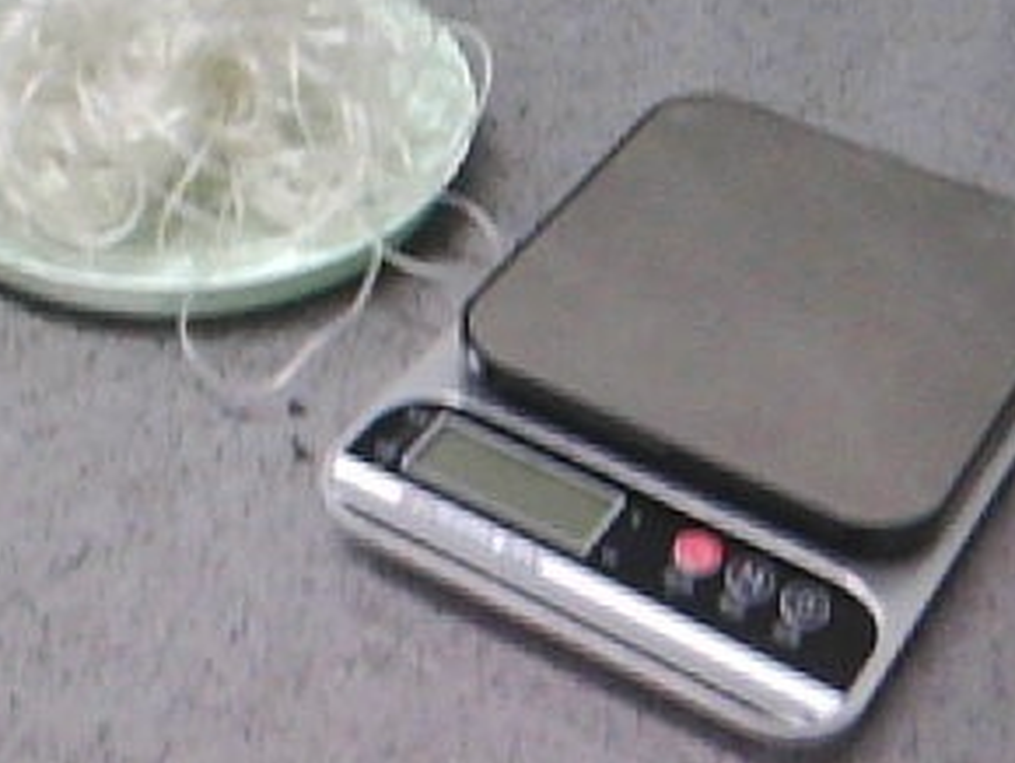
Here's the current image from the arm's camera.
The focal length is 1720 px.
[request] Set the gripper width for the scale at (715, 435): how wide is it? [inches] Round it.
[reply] 6 inches.
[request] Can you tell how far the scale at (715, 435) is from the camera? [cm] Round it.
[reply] 43 centimeters.
